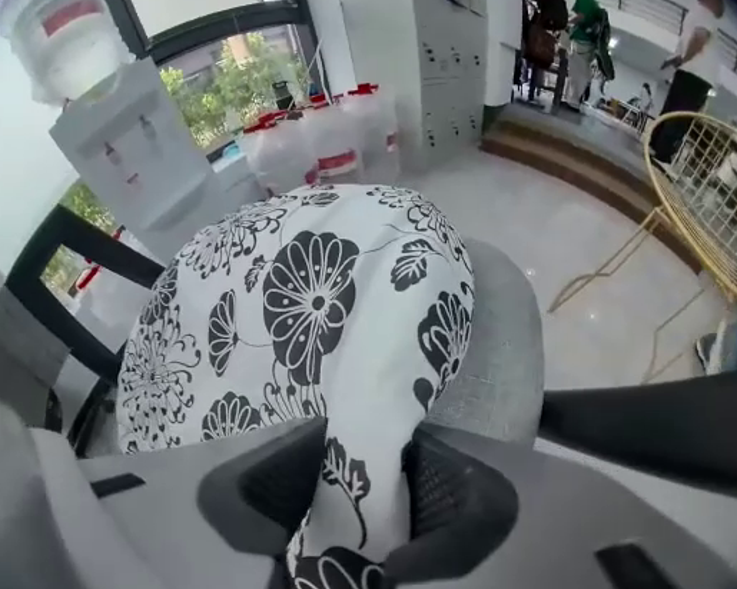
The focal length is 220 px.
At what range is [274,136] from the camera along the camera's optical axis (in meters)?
0.710

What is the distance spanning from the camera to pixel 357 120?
902 millimetres

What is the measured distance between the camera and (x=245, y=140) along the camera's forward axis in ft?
2.320

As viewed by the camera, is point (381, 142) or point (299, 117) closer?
point (299, 117)

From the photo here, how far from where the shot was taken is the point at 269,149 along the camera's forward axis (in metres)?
0.729

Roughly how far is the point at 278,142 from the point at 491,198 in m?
1.019

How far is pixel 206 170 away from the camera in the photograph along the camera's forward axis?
19.65 inches

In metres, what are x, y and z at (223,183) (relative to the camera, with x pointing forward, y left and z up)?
(0.807, 0.636, 0.506)

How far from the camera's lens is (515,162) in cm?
120.4

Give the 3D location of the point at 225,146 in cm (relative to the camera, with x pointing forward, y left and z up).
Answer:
(92.1, 75.7, 81.5)

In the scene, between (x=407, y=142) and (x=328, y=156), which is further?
(x=407, y=142)

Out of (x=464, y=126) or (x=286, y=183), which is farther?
(x=464, y=126)

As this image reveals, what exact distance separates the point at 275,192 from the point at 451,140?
1.107 m

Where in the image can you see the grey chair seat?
[501,360]

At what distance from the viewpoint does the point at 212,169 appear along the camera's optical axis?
0.514m

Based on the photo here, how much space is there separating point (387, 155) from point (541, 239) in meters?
0.876

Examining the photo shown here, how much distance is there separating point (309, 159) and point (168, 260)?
26.58 inches

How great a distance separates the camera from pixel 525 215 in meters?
0.904
